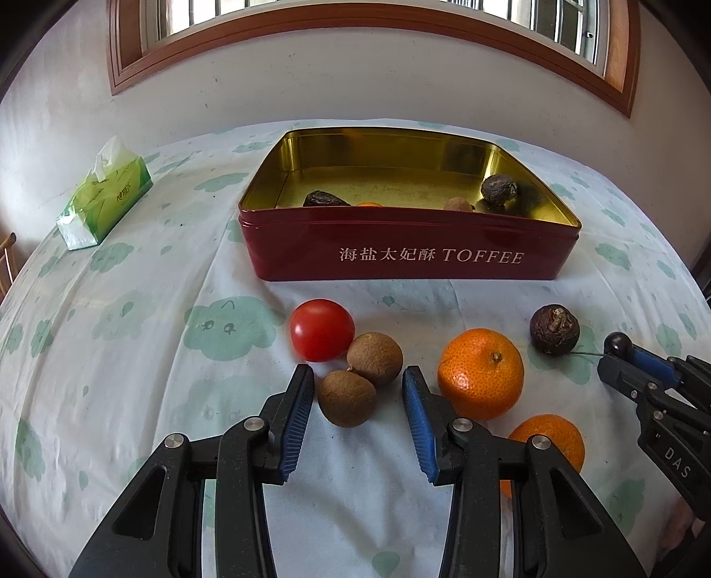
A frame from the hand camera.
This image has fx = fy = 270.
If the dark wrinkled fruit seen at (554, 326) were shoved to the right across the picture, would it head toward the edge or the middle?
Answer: the edge
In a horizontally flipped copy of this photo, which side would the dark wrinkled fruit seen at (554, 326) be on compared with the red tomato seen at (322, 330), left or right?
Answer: left
